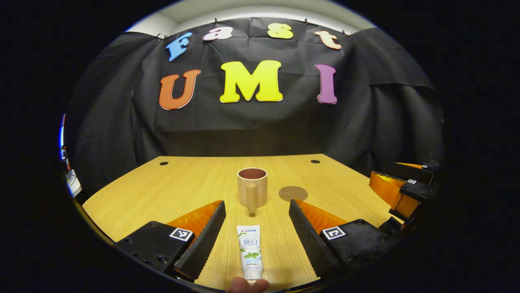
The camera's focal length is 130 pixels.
Grasp planning: width of the cup near <250, 195>, in cm? Reply in plain English.
Looks like 6.6 centimetres.
What depth would a depth sensor at the camera report for the cup near <250, 195>, in cm? Reply in plain English.
The cup near <250, 195> sits about 25.3 centimetres away.
What is the depth value of the coaster near <289, 192>, in cm? Reply in plain English.
Depth: 35.8 centimetres.
